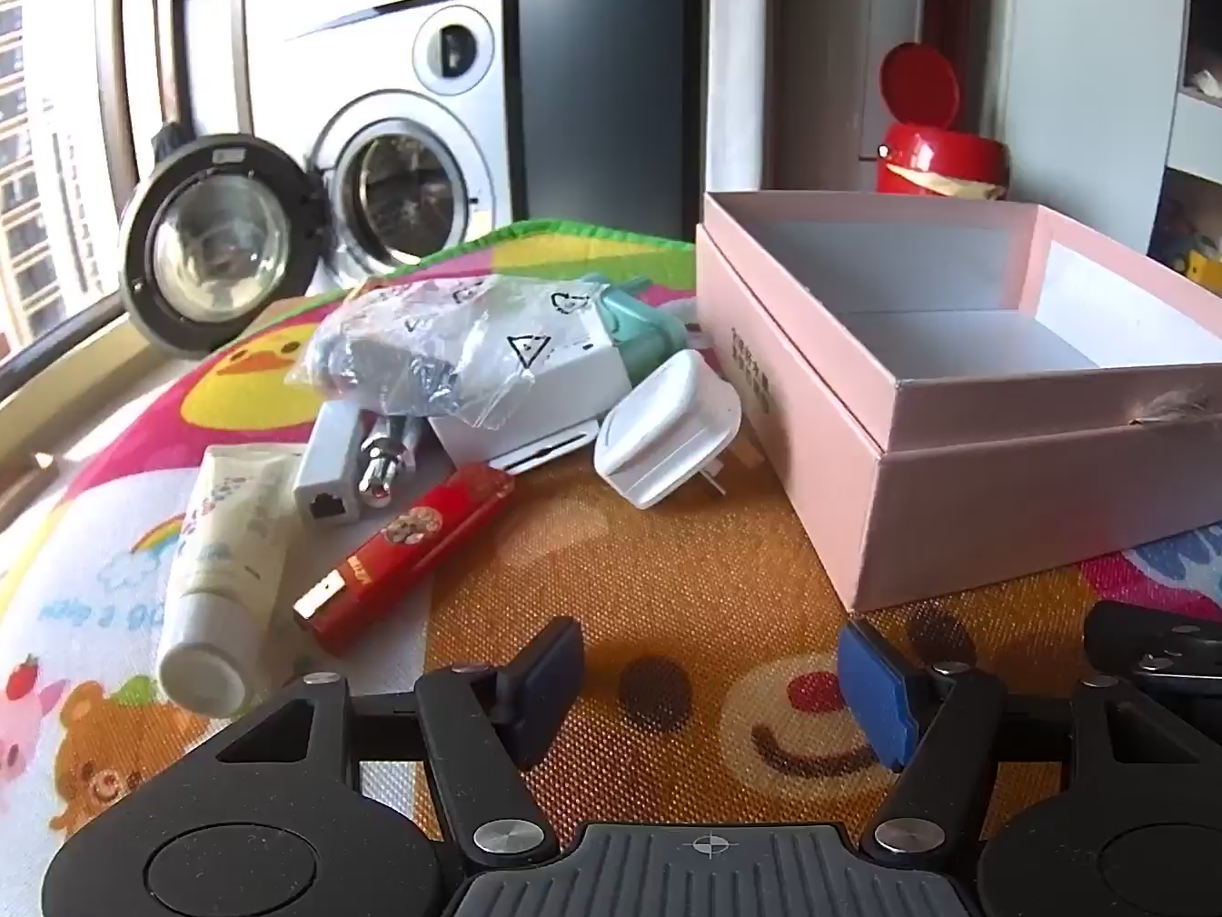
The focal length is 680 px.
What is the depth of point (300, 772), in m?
0.06
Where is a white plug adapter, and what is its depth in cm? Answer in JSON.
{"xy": [668, 432], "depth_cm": 19.4}
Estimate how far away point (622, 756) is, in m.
0.14
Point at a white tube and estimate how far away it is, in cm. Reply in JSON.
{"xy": [225, 574], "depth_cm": 13.4}
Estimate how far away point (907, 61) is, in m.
1.12
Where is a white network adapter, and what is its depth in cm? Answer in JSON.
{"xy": [330, 465], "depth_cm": 20.0}
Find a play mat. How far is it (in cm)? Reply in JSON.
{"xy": [670, 593], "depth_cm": 18.6}
